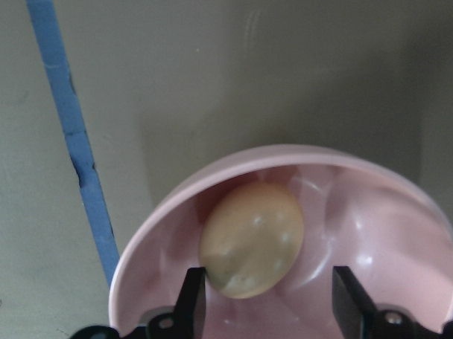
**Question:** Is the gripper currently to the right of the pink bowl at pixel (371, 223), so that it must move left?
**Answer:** no

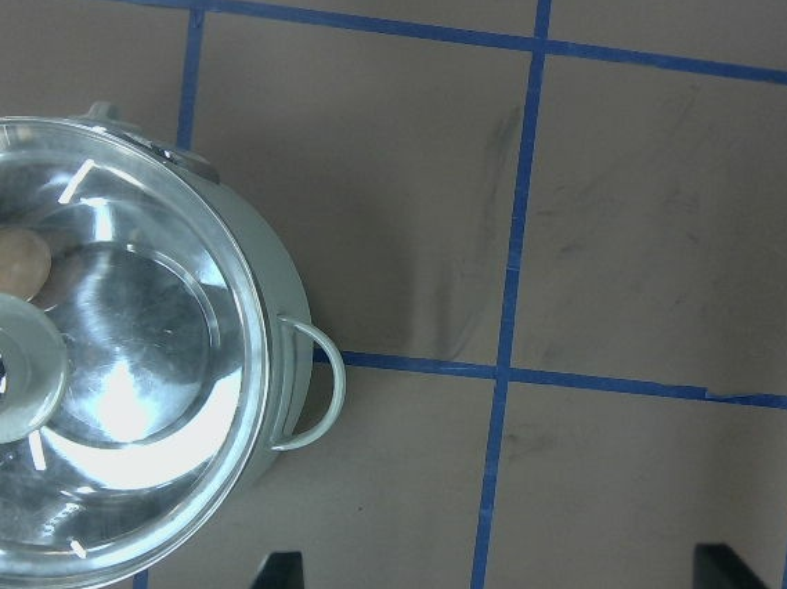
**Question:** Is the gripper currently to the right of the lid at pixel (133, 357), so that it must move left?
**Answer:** yes

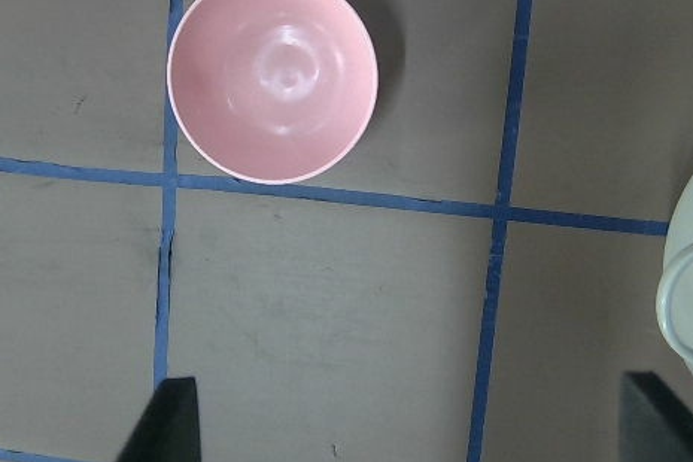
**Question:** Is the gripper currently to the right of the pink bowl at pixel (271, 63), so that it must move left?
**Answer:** yes

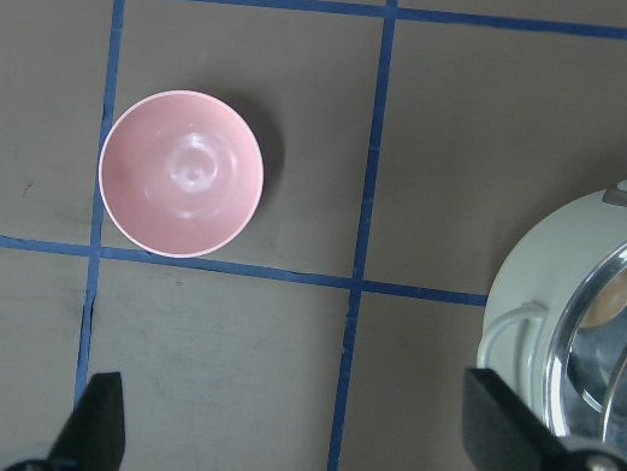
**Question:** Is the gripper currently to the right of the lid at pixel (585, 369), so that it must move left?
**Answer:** no

